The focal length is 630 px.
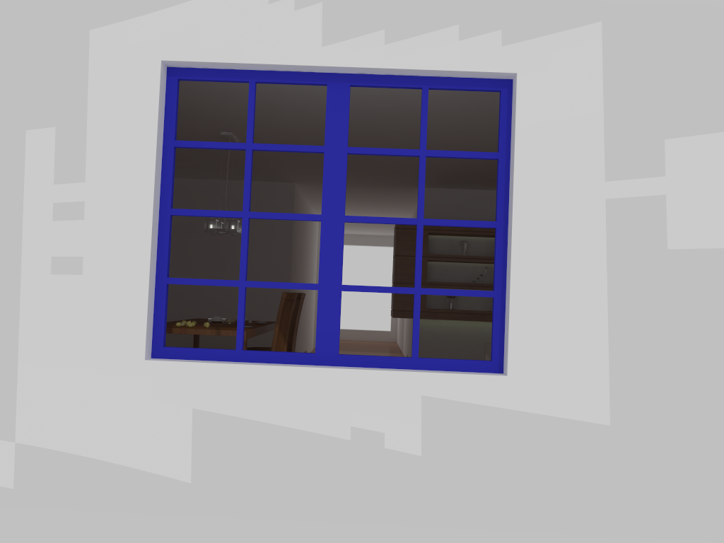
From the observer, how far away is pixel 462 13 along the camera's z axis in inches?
118

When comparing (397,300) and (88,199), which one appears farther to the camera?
(397,300)

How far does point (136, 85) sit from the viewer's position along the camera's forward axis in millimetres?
3001

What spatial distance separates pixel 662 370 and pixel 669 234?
2.09ft

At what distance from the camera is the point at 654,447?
290 cm

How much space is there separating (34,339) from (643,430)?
2876mm

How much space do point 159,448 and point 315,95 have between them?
2742 mm

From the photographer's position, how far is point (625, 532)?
9.46 ft

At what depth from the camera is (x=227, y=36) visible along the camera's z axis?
300 centimetres

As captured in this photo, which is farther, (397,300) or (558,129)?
(397,300)

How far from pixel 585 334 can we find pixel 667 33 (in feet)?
4.86

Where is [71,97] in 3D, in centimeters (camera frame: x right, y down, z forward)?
(-139, -83, 300)

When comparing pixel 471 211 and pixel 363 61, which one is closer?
pixel 363 61

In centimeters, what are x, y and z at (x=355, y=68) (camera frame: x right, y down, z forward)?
(-3, -97, 301)

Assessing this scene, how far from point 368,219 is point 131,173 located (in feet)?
3.77

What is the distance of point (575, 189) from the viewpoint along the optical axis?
295 centimetres

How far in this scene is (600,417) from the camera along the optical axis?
114 inches

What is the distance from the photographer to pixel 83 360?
9.69 feet

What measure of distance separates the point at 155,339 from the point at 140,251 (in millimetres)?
430

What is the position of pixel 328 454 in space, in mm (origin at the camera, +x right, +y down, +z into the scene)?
(-156, 850, 2918)

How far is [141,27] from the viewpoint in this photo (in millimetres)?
3012
